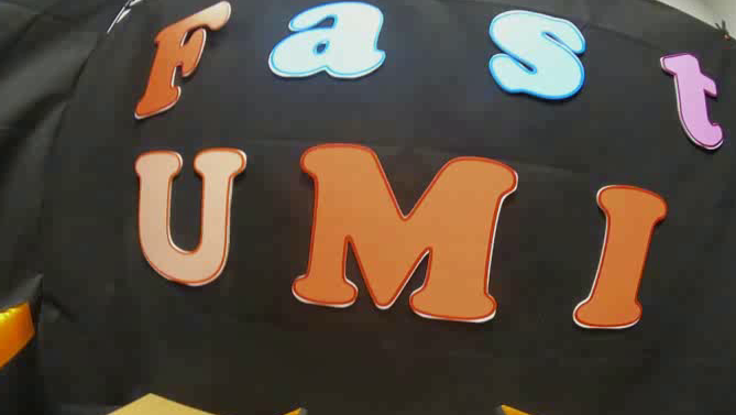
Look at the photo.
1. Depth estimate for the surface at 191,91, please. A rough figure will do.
Around 61cm
